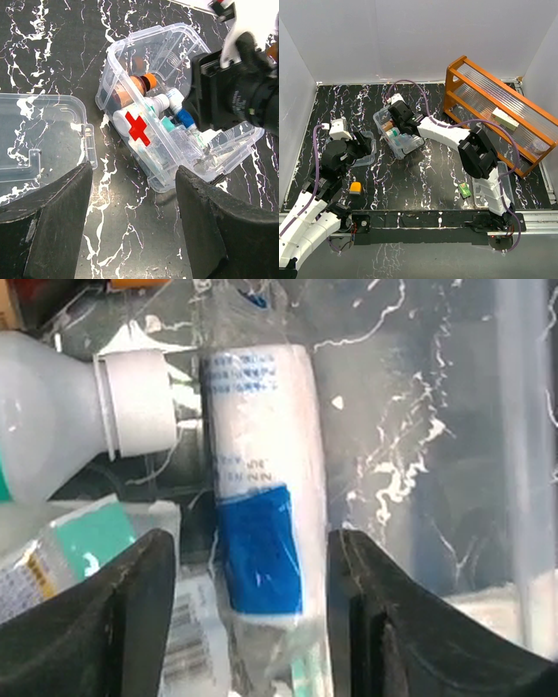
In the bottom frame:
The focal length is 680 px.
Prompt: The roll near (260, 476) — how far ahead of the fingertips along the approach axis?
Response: The roll near (260, 476): 1.5 inches.

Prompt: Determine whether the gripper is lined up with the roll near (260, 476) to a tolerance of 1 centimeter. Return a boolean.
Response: false

